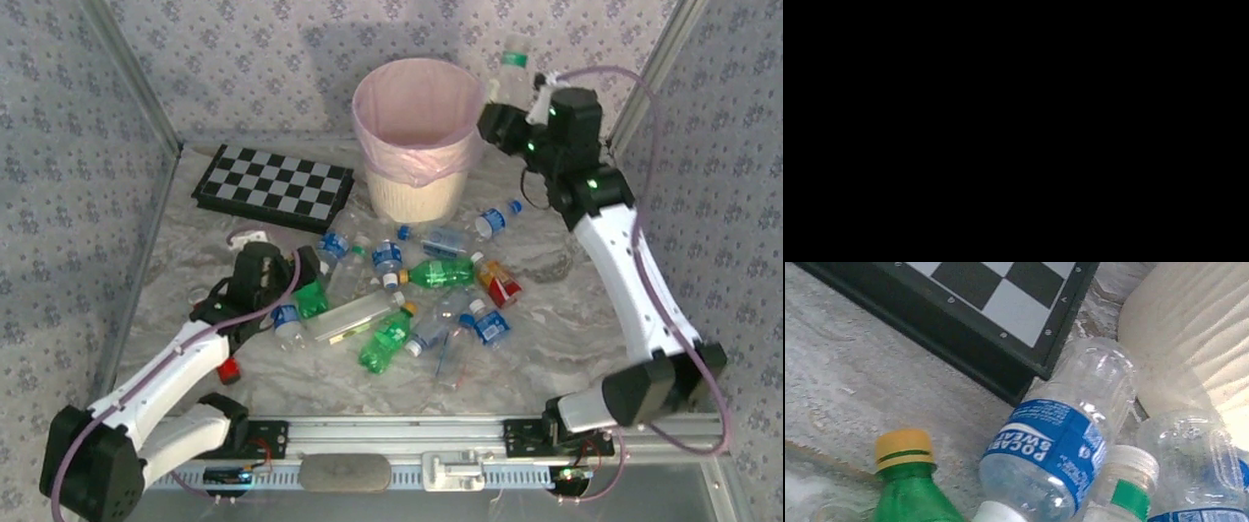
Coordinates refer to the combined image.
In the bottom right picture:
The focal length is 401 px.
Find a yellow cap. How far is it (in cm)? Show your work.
Location: (904, 446)
Edges: (875, 452), (931, 443)
Size in the image = √((931 − 875)² + (452 − 443)²) = 57 px
Actual size ≈ 2.9 cm
Depth = focal length × actual size ÷ size in the image = 401 × 2.9 ÷ 57 = 20.4 cm
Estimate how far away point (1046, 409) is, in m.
0.224
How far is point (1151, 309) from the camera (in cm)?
32.1
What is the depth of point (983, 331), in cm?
25.0
